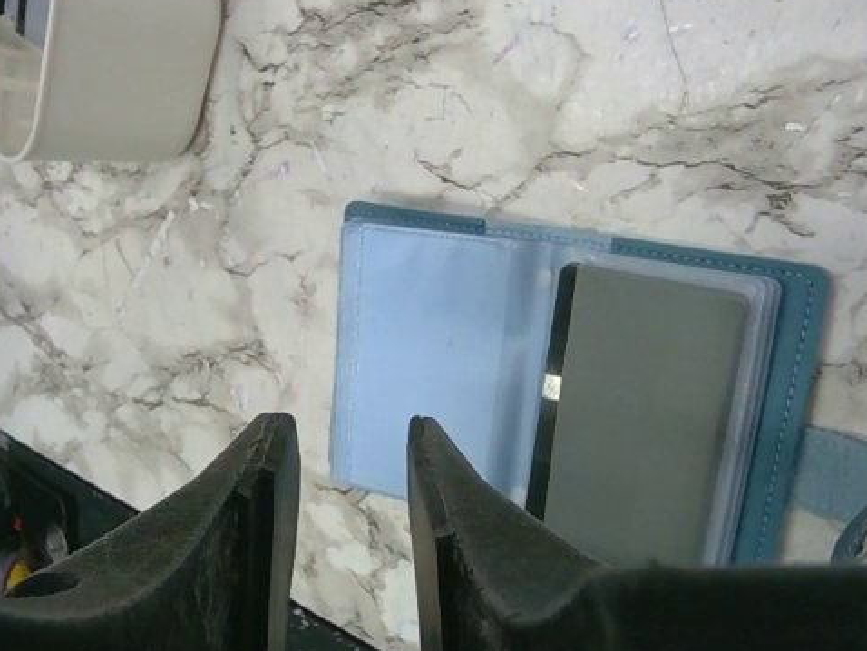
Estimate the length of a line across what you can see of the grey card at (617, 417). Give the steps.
True size: about 5.0 cm
Edge pixels: (550, 407), (726, 433)
Apparent size = sqrt((726 - 550)^2 + (433 - 407)^2) = 178 px
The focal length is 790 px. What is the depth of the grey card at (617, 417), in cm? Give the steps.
Distance from the camera = focal length * true size / apparent size = 790 * 5.0 / 178 = 22.2 cm
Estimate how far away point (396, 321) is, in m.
0.263
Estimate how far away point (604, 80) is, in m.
0.225
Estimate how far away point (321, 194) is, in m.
0.312
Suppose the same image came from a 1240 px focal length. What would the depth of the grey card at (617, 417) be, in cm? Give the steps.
Distance from the camera = focal length * true size / apparent size = 1240 * 5.0 / 178 = 34.8 cm
